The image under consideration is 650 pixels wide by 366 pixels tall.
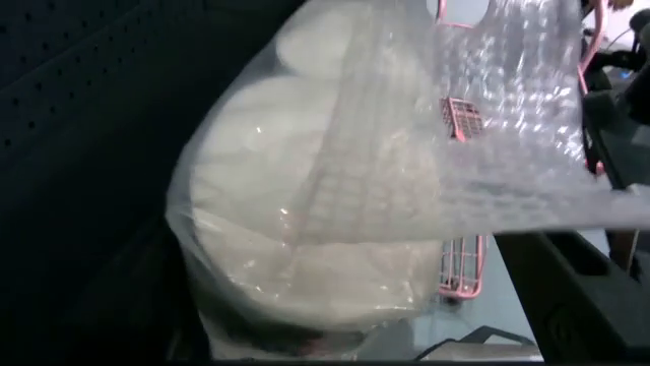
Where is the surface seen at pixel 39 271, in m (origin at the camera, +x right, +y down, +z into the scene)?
(-0.199, 0.059, 0.234)

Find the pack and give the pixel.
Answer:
(304,212)

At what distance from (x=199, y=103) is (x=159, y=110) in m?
0.04

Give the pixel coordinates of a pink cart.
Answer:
(462, 275)

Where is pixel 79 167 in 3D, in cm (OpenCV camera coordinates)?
(-21.1, -1.7, 28.8)

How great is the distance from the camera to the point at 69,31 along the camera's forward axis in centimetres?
30.8

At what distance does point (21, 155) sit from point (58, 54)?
0.318 ft

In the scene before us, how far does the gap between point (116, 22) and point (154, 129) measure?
0.448ft

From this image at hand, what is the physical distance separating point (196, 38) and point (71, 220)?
0.28 m

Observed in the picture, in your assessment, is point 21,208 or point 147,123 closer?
point 21,208

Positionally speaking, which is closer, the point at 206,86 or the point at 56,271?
the point at 56,271

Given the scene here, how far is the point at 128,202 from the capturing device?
27.4 cm

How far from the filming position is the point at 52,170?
281 millimetres

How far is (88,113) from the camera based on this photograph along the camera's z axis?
0.33 meters

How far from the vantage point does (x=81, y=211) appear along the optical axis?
26.4cm

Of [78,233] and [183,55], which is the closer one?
[78,233]

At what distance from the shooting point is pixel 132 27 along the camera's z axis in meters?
0.38

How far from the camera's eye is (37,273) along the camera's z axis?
23.3cm

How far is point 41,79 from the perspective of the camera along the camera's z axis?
29.1cm
